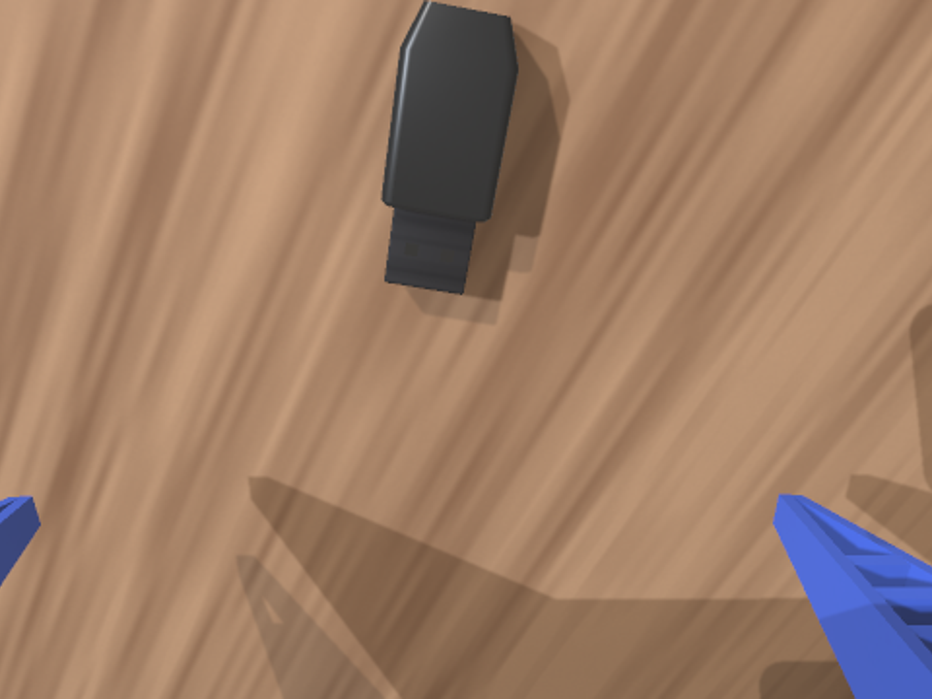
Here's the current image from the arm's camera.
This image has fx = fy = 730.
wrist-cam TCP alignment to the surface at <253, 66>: 2.2 cm left / 5.5 cm up
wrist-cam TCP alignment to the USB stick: 0.5 cm right / 4.6 cm up
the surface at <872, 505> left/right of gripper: Right
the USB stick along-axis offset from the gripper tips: 1.9 cm
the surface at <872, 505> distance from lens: 13.5 cm
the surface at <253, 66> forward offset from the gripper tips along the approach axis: 3.0 cm
